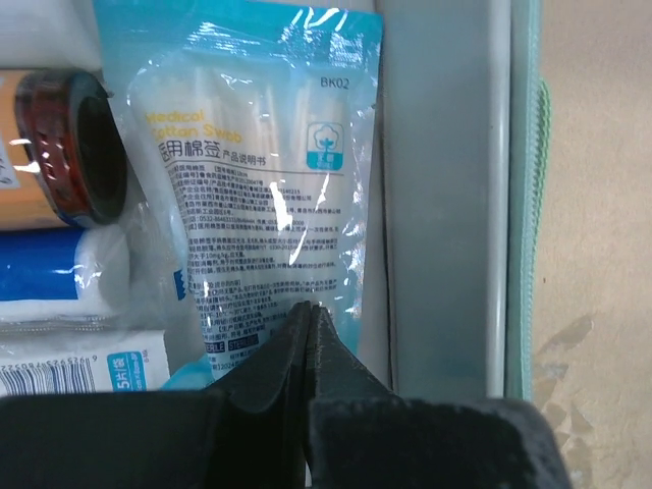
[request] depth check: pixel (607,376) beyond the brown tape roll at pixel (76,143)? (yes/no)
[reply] yes
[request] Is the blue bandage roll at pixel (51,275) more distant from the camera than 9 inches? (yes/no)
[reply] no
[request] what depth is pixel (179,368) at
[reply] It's 5.4 inches away.
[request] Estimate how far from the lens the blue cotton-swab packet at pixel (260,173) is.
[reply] Roughly 5.3 inches from the viewpoint.
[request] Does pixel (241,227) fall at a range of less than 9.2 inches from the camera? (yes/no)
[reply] yes
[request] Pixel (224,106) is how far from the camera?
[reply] About 4.9 inches from the camera.
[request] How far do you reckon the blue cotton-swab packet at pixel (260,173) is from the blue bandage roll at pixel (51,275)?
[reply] 2.7 inches
